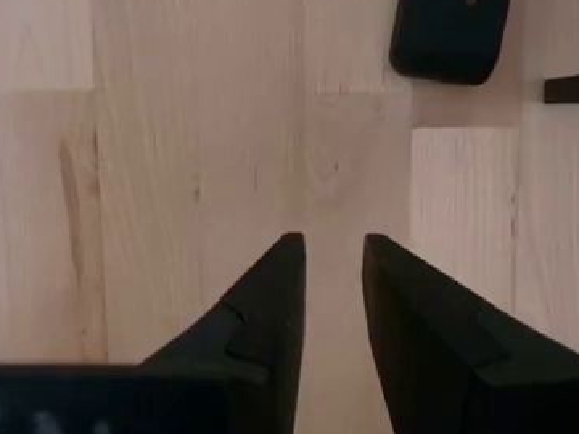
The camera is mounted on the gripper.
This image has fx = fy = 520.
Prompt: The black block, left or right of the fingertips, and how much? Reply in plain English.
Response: Roughly 5.6 centimetres right.

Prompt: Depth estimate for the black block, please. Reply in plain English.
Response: The black block sits about 20.0 centimetres away.

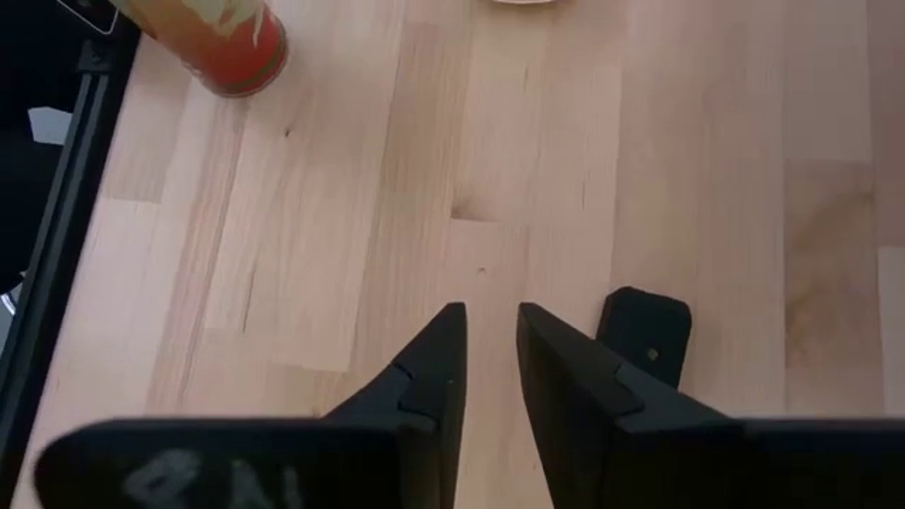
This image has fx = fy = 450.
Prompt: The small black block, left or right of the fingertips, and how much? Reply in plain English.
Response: Roughly 8.8 centimetres right.

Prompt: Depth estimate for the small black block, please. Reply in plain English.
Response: The small black block sits about 23.1 centimetres away.

